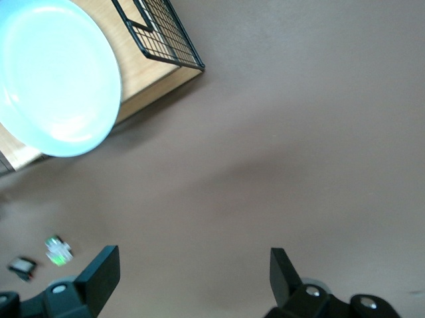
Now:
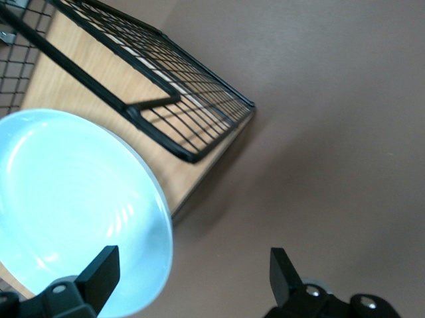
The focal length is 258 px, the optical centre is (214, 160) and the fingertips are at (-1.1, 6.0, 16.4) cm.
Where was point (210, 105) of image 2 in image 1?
[169, 46]
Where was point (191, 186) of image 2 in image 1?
[140, 89]
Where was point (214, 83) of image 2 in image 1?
[182, 38]
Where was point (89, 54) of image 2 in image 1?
out of view
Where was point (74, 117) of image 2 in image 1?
[79, 10]
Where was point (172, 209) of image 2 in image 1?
[123, 98]
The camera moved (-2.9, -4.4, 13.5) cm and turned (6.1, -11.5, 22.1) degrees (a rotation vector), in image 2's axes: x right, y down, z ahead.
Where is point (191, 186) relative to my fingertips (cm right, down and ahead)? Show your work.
Match in image 1: (140, 89)
Lens distortion: small
Without the rotation = (140, 89) rotated by (-6.1, 11.5, -22.1) degrees = (179, 141)
Shift in y = 141 - 186 = -45 px
Pixels from centre = 141 - 160 = -19 px
Depth = (focal length * move down - pixels from centre * move ahead) / shift = (258 * (-4.4) - (-19) * 13.5) / (-45) = (-1135.2 - (-256.5)) / (-45) = -878.7 / (-45) = 19.5 cm
Right of the camera = (x - centre x) * depth / focal length = (191 - 214) * 19.5 / 258 = -1.7 cm
Down from the camera = (y - centre y) * depth / focal length = (186 - 160) * 19.5 / 258 = 2.0 cm
Offset = (right, down, depth) - fingertips = (-1.7, 2.0, 19.5) - (-1.1, 6.0, 16.4) = (-0.6, -4.0, 3.1) cm
Between the fingers? no
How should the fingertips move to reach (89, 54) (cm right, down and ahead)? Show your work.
Match in image 1: out of view, so can't triangulate
Estimated depth ~ 17.9 cm
Right of the camera = (x - centre x) * depth / focal length = (89 - 214) * 17.9 / 258 = -8.7 cm
Down from the camera = (y - centre y) * depth / focal length = (54 - 160) * 17.9 / 258 = -7.4 cm
Offset = (right, down, depth) - fingertips = (-8.7, -7.4, 17.9) - (-1.1, 6.0, 16.4) = (-7.6, -13.4, 1.5) cm
Between the fingers? no
